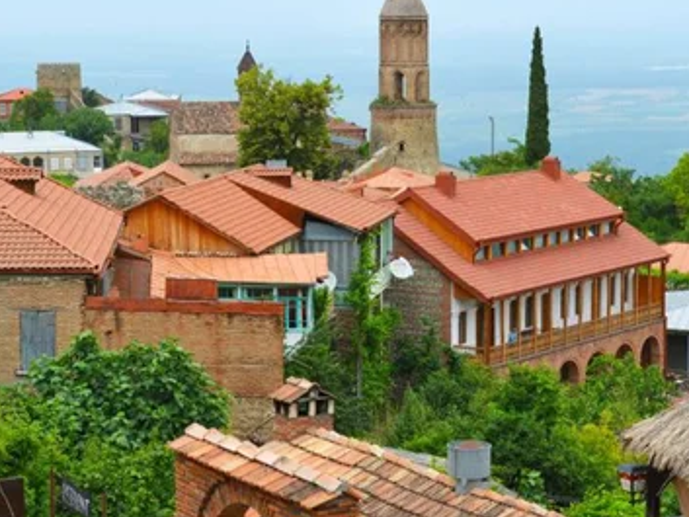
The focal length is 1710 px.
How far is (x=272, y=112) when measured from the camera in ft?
210

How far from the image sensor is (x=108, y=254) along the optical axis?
28.9 meters

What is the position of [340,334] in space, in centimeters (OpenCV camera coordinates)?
(-8, 159, 3562)

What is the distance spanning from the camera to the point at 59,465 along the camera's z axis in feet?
70.4

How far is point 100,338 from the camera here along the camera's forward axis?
89.8 feet

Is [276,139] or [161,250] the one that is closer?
[161,250]

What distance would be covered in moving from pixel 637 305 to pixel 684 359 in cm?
256

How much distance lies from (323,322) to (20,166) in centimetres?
687

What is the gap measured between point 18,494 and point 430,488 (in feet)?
17.2

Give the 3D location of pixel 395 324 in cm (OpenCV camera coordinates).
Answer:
(115, 151, 3894)

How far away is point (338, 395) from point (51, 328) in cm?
770

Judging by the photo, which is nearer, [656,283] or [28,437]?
[28,437]

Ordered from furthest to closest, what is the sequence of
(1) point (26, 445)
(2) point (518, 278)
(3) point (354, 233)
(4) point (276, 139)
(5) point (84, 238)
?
(4) point (276, 139) > (2) point (518, 278) > (3) point (354, 233) > (5) point (84, 238) > (1) point (26, 445)

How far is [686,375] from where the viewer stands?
47.3 m

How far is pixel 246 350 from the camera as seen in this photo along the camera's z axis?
2815 centimetres

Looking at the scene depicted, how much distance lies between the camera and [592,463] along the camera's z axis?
2807 centimetres

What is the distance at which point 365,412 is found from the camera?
33.9 meters

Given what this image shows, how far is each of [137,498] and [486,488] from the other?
8.88 meters

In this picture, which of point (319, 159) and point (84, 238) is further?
point (319, 159)

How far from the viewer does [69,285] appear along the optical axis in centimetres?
2725

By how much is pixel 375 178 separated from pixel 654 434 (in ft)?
168

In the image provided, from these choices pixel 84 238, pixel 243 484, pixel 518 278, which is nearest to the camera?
pixel 243 484

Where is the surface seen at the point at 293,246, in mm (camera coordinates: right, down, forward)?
(-1055, -243, 35457)
